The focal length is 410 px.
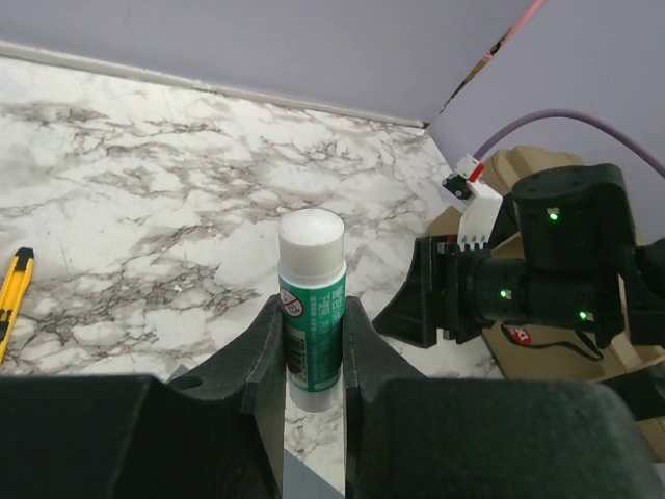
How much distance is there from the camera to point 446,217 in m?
0.665

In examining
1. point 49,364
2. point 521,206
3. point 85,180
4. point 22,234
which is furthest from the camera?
point 85,180

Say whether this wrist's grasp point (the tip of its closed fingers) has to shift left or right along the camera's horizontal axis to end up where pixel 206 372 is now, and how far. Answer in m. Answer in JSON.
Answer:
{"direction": "left", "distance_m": 0.019}

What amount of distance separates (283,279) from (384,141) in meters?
0.735

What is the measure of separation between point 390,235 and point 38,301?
0.466 metres

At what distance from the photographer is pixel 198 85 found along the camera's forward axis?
59.5 cm

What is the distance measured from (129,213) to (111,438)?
17.76 inches

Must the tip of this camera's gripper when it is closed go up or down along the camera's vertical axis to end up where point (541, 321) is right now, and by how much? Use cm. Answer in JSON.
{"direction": "down", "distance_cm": 3.5}

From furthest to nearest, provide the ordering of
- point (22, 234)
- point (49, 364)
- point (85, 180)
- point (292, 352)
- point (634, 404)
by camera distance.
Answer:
point (634, 404) > point (85, 180) > point (22, 234) > point (49, 364) > point (292, 352)

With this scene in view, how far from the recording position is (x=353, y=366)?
8.5 cm

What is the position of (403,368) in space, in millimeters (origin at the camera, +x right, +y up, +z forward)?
(14, -23, 82)

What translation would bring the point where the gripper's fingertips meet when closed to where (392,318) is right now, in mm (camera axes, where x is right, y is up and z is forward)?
(63, -45, 256)

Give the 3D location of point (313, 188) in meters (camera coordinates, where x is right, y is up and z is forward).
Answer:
(-0.034, 0.099, 0.613)

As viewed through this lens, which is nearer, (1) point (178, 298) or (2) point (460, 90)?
(1) point (178, 298)

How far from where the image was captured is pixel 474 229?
376mm

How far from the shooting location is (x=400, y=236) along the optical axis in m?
0.668

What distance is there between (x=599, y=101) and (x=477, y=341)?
0.473 meters

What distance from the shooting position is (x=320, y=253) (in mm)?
104

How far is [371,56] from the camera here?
2.377 feet

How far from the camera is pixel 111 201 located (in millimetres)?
427

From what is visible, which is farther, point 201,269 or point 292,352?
point 201,269

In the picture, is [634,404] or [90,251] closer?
[90,251]

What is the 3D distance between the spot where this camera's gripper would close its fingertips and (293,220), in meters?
0.050

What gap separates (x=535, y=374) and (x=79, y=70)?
72.3cm

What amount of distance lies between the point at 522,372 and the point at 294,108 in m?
0.554

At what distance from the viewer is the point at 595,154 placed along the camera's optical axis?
2.341 feet

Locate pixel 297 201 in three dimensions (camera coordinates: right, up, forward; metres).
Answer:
(-0.054, 0.076, 0.580)
